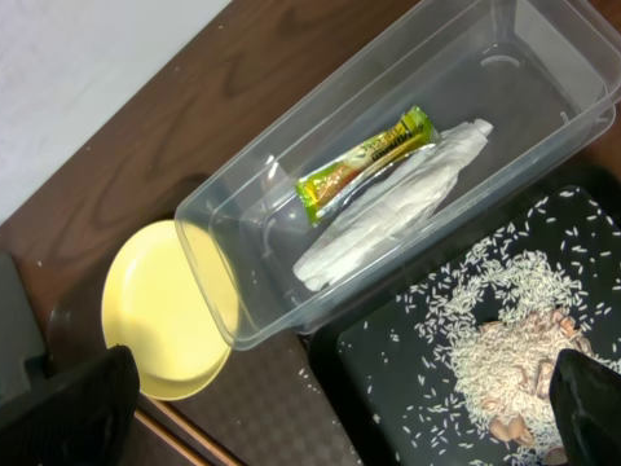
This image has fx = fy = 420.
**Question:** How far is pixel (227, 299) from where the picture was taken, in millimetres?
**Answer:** 331

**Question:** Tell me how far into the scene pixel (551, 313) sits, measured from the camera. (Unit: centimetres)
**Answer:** 30.5

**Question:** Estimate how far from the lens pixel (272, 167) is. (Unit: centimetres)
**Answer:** 36.2

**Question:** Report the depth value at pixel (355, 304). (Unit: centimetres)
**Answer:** 37.4

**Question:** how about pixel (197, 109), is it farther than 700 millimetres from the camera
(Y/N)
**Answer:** N

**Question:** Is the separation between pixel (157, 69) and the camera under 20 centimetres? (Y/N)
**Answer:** N

